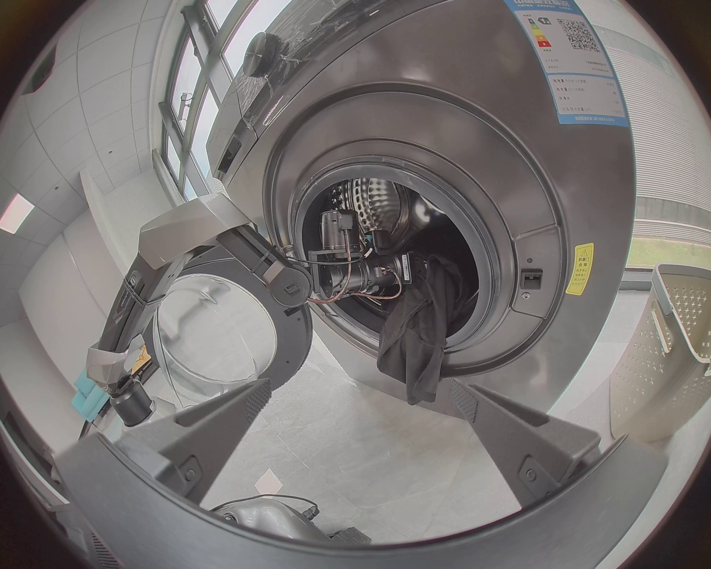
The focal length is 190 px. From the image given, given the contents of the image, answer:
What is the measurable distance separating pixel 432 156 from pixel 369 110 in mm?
69

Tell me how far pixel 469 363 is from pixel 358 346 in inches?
9.86

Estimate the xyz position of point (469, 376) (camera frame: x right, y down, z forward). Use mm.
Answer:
(194, 157, 280)

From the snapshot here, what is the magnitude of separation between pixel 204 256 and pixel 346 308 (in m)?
0.293

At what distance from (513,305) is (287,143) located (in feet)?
1.063

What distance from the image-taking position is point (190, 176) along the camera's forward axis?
173.0 cm

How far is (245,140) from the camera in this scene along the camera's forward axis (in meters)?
0.219

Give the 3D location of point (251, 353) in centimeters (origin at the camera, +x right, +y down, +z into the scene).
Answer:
(-23.9, 15.9, 39.3)

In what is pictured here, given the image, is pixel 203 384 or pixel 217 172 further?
pixel 203 384

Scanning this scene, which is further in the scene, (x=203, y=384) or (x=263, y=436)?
(x=263, y=436)

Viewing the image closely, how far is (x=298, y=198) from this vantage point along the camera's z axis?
10.00 inches

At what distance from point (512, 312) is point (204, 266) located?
0.482 m

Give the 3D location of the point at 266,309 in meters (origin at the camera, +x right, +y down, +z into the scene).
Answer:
(-0.184, 0.052, 0.372)

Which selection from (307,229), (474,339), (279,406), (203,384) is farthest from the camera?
(279,406)

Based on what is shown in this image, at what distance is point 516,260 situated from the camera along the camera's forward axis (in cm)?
14.8

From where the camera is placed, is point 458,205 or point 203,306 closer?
point 458,205

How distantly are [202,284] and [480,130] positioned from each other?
0.456 meters

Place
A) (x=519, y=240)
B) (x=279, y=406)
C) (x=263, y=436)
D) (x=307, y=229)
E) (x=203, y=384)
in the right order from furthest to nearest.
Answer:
(x=279, y=406) > (x=263, y=436) > (x=203, y=384) > (x=307, y=229) > (x=519, y=240)

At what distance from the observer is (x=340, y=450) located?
0.462m

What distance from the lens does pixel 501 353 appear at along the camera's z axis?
217 millimetres

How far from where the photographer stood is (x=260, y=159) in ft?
0.762

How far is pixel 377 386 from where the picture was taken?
1.865ft

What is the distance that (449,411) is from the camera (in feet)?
1.370
